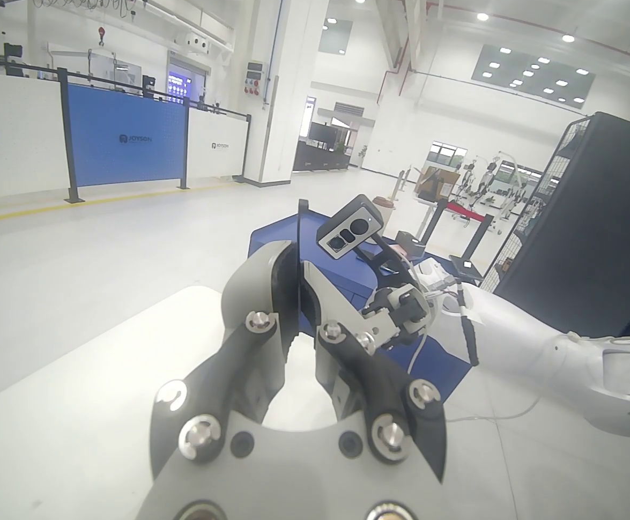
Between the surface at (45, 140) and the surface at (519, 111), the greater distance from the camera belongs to the surface at (519, 111).
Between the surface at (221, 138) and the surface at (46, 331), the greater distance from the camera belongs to the surface at (221, 138).
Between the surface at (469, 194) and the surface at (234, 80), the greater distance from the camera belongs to the surface at (469, 194).
